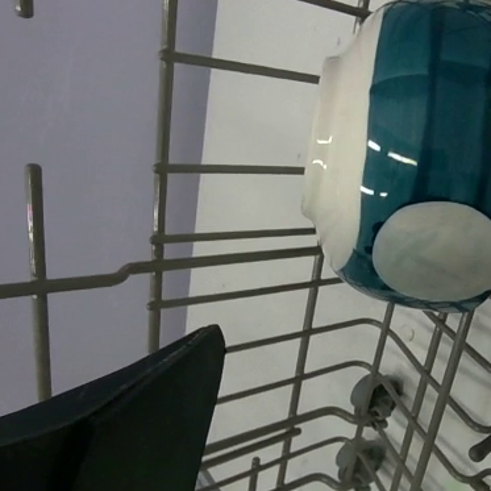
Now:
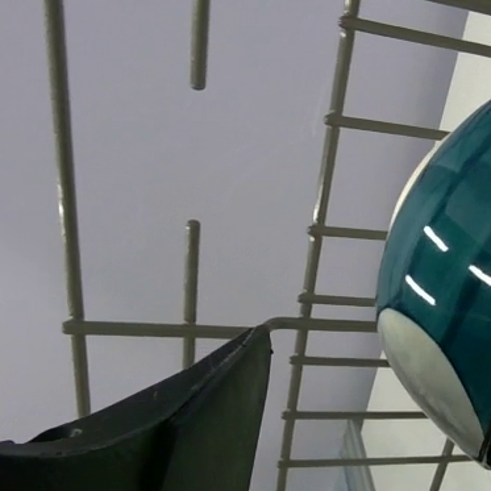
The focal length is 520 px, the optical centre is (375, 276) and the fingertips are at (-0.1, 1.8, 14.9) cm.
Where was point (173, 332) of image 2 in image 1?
[23, 291]
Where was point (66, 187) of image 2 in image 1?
out of view
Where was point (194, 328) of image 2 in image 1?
[44, 283]
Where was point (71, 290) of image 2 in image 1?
out of view
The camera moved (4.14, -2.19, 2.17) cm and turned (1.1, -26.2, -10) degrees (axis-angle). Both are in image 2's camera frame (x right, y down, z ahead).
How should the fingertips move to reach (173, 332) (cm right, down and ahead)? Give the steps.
Same point in image 1: (23, 291)
Lens distortion: small
With the camera's turn undone = (23, 291) rotated by (-1.1, 26.2, 10) degrees = (303, 265)
Disparity in x = 303 - 173 = 130 px
Pixels from centre = 303 - 375 = -72 px
Depth = (focal length * move right - pixels from centre * move ahead) / disparity = (520 * 4.14 - (-72) * 2.17) / 130 = (2152.8 - (-156.24)) / 130 = 2309.04 / 130 = 17.8 cm
Right of the camera = (x - centre x) * depth / focal length = (173 - 375) * 17.8 / 520 = -6.9 cm
Down from the camera = (y - centre y) * depth / focal length = (332 - 276) * 17.8 / 520 = 1.9 cm
Offset = (right, down, depth) - fingertips = (-6.9, 1.9, 17.8) - (-0.1, 1.8, 14.9) = (-6.8, 0.1, 2.9) cm
Between the fingers? no
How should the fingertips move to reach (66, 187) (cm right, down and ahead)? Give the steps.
Same point in image 1: out of view, so can't triangulate
Depth ~ 15.4 cm
Right of the camera ~ -9.3 cm
Down from the camera ~ -2.7 cm
Offset = (right, down, depth) - fingertips = (-9.3, -2.7, 15.4) - (-0.1, 1.8, 14.9) = (-9.2, -4.5, 0.5) cm
Between the fingers? no
